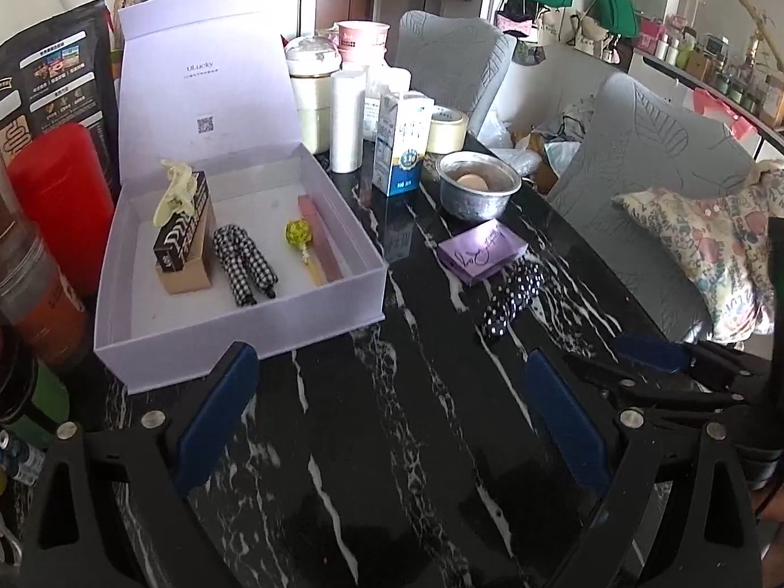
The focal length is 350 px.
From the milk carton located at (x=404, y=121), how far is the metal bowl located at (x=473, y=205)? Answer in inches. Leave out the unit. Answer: 4.6
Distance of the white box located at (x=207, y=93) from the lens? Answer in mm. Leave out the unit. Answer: 344
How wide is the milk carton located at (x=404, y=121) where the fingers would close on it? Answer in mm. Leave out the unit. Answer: 59
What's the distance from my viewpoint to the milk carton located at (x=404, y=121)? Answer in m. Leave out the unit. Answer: 0.359
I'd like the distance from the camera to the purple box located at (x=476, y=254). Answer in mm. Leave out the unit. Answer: 330
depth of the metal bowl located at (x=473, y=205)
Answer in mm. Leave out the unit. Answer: 361
